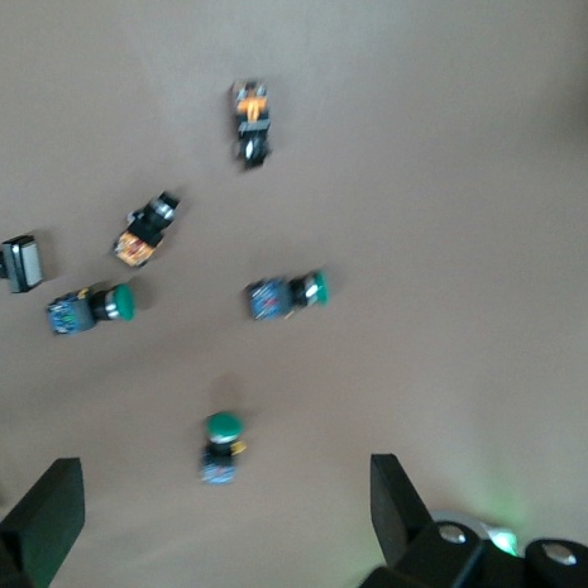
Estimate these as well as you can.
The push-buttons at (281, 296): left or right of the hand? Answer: Right.
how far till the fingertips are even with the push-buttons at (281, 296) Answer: 33.9 cm.
